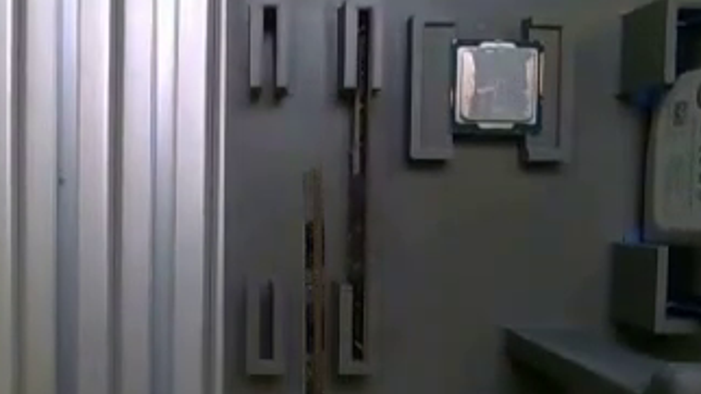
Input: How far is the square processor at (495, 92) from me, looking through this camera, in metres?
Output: I'd say 0.336m.
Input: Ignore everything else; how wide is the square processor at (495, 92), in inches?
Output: Probably around 1.4in.
